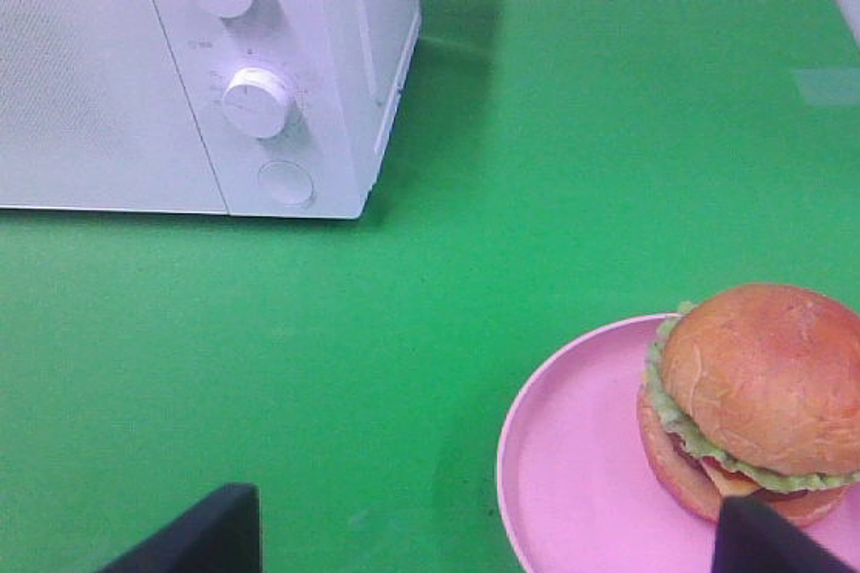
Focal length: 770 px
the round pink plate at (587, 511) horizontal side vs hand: Right
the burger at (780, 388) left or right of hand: Right
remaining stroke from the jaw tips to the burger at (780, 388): 19 cm
